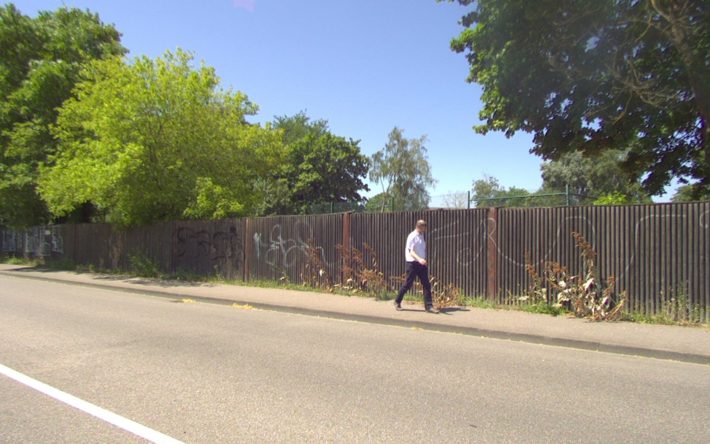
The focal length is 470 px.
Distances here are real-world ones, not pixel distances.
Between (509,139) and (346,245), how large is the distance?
321 inches

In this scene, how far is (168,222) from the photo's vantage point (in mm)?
17429

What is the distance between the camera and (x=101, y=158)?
618 inches

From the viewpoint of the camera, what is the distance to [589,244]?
334 inches

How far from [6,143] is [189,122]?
378 inches

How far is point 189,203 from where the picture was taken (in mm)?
16548

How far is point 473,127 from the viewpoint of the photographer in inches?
645

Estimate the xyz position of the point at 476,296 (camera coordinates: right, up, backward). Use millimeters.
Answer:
(2671, -1584, -10243)

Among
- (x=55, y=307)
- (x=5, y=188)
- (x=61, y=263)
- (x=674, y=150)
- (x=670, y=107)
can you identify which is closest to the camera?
(x=55, y=307)

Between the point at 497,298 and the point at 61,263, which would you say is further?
the point at 61,263

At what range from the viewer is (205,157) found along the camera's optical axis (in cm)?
1649

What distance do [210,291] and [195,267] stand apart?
3.32m

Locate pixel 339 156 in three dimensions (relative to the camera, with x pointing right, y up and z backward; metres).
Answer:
(-2.19, 8.75, -64.98)

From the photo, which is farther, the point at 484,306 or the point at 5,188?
the point at 5,188

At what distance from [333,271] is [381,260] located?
1.59 m

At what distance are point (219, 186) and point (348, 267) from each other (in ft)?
19.3

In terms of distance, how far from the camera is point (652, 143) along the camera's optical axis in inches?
568

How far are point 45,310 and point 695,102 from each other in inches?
868

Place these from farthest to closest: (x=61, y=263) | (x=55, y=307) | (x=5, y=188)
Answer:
(x=61, y=263) > (x=5, y=188) > (x=55, y=307)

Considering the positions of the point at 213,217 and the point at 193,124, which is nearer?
the point at 213,217

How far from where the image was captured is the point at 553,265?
9.14m

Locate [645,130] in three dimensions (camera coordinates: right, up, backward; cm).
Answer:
(927, 284, -1484)

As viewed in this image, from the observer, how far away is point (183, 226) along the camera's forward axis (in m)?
16.9
